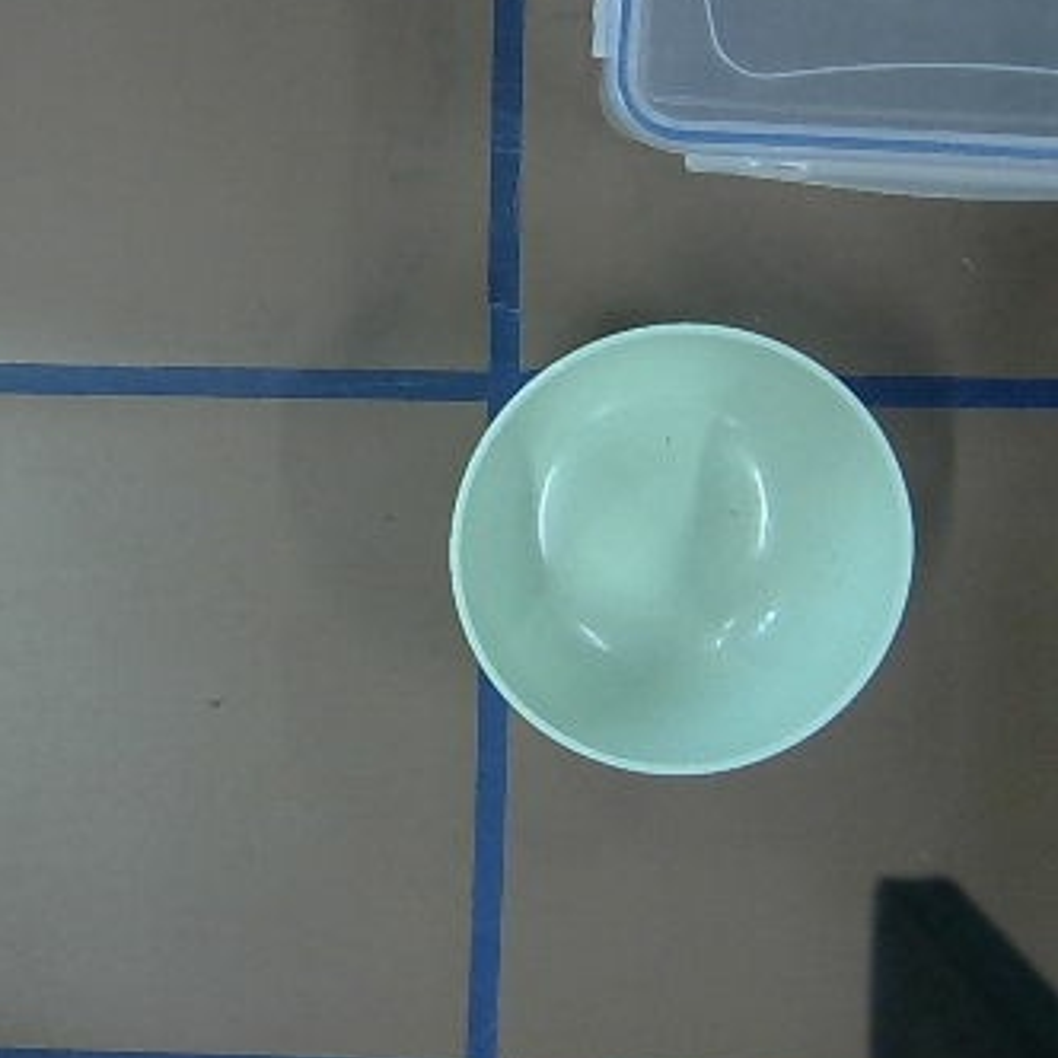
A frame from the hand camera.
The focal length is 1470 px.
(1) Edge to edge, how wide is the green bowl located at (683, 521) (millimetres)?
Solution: 133 mm
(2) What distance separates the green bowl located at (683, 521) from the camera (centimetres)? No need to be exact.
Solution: 48 cm
